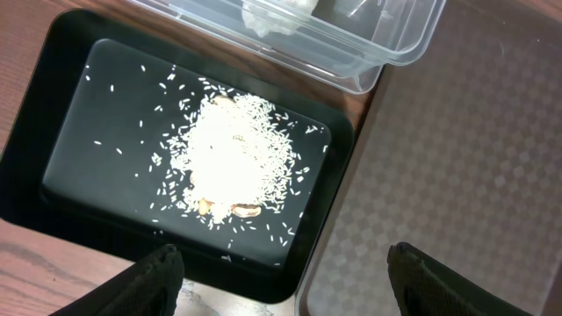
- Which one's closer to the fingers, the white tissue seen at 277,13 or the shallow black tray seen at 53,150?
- The white tissue.
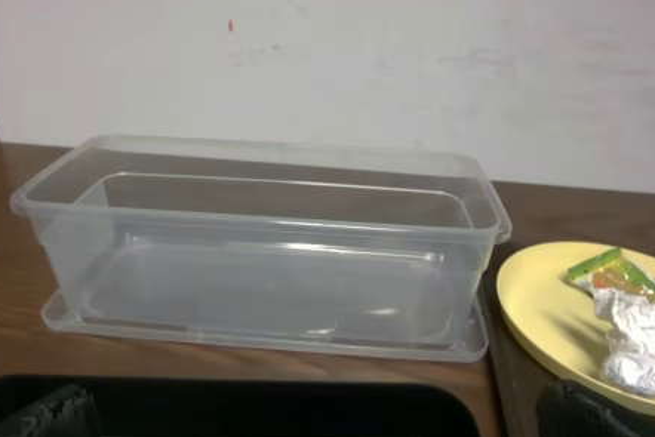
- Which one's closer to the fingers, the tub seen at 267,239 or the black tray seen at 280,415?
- The black tray.
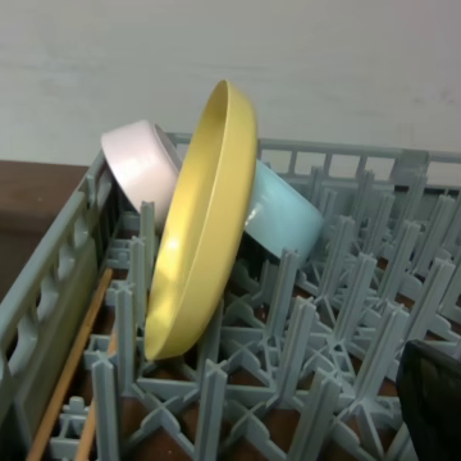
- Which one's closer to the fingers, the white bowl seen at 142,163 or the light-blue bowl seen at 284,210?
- The light-blue bowl.
